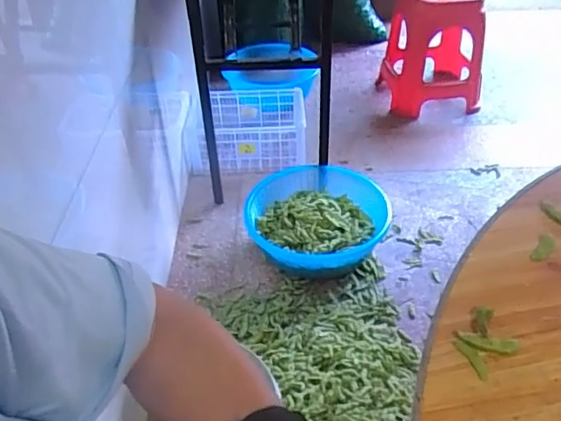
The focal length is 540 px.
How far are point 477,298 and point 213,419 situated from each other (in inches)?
10.77

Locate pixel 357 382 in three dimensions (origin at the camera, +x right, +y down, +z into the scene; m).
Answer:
(0.170, 0.381, 1.193)

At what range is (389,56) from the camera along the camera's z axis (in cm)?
246.8

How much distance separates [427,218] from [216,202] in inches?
28.70

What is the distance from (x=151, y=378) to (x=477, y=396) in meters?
0.254

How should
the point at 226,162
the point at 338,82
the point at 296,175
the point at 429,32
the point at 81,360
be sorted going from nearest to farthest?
the point at 81,360
the point at 296,175
the point at 226,162
the point at 429,32
the point at 338,82

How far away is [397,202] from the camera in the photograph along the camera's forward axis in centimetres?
182.2

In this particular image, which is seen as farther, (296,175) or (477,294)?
(296,175)

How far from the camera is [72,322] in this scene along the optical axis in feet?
0.995

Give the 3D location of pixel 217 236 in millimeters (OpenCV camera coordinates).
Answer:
(-202, 81, 1727)

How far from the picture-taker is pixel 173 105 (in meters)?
2.079

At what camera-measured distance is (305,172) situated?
171.9 centimetres

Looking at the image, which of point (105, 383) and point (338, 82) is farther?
point (338, 82)

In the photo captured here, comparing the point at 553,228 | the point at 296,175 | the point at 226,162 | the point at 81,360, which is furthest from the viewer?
the point at 226,162

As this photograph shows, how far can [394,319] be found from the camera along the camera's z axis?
1.435 metres

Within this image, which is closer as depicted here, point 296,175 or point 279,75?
point 296,175

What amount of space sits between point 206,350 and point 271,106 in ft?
6.142

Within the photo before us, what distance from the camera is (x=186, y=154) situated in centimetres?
196.1

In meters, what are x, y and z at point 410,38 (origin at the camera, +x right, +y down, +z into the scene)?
(0.585, -0.776, 2.399)

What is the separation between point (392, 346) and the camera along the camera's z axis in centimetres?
134.5

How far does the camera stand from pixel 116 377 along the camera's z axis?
0.347 m

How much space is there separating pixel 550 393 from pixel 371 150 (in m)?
1.692

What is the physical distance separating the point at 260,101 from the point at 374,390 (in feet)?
4.227
